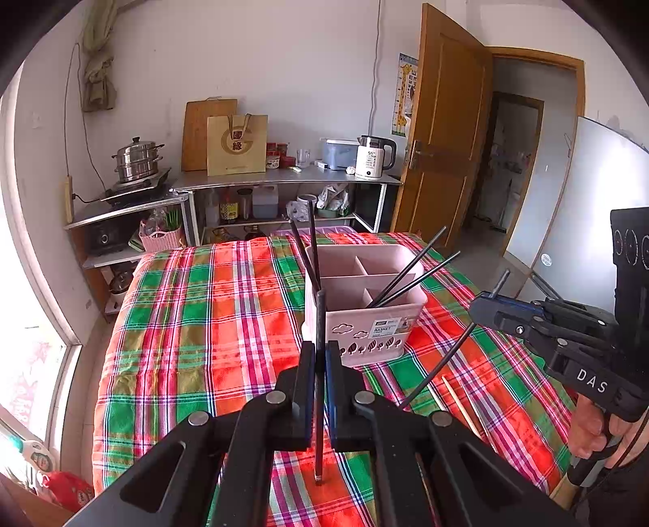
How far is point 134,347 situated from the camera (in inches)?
11.96

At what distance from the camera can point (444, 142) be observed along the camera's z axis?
1247mm

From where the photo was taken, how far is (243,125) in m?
1.01

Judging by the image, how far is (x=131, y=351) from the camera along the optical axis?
29.6 centimetres

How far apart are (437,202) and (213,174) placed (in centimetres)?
142.6

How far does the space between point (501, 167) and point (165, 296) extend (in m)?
4.15

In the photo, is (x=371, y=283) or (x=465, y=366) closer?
(x=371, y=283)

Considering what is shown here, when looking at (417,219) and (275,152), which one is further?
(417,219)

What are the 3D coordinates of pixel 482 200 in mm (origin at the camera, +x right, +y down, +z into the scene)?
(2346, -1217, 2923)

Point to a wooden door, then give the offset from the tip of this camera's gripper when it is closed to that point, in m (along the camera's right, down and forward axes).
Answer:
(442, 134), offset (0.744, -0.954, 1.069)

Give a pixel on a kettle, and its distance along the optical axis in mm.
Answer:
[373,156], 1152 mm

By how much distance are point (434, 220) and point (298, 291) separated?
1520 millimetres

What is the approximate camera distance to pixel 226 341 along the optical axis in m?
0.35

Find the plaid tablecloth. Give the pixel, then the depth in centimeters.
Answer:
(203, 324), 36.8 centimeters

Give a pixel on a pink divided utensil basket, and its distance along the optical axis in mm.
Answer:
(365, 320), 289 mm

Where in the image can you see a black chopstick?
(319, 389)

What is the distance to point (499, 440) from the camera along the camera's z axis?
0.762 feet

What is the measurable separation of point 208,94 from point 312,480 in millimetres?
1687

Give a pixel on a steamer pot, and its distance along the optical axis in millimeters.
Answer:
(136,160), 859 millimeters

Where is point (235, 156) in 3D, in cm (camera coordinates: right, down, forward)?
(-44.1, -65.0, 109.8)

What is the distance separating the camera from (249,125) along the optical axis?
1026mm

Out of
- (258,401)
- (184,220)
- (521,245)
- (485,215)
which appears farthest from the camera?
(485,215)

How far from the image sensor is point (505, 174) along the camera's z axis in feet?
9.15
